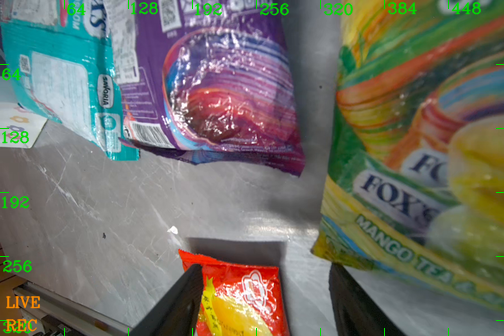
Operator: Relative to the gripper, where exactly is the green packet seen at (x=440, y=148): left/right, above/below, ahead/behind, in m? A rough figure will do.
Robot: right: 0.05, then up: 0.07, then back: 0.01
